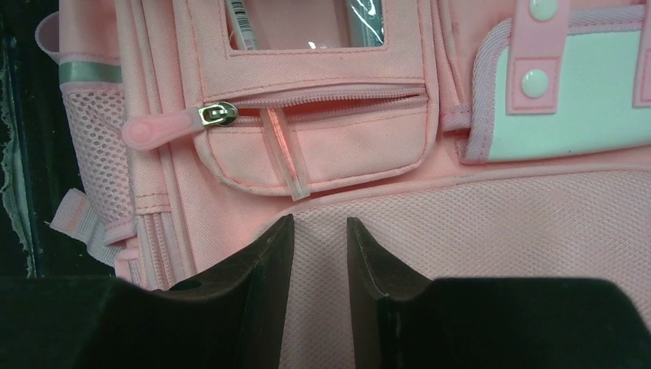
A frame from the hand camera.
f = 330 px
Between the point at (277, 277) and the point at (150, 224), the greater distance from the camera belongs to the point at (150, 224).
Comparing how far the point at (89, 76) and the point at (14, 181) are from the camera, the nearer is the point at (89, 76).
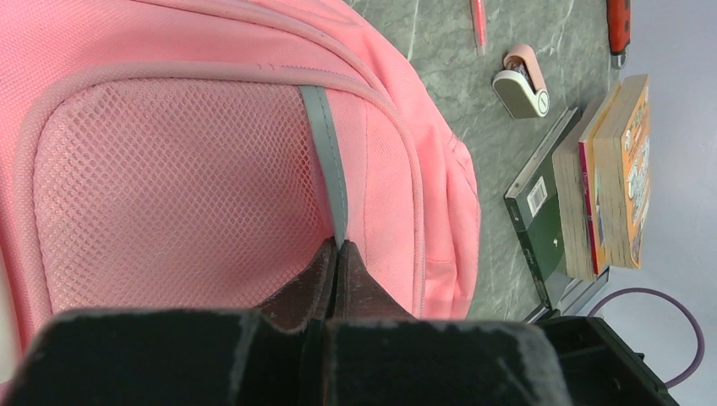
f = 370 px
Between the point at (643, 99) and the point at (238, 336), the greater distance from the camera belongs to the point at (643, 99).
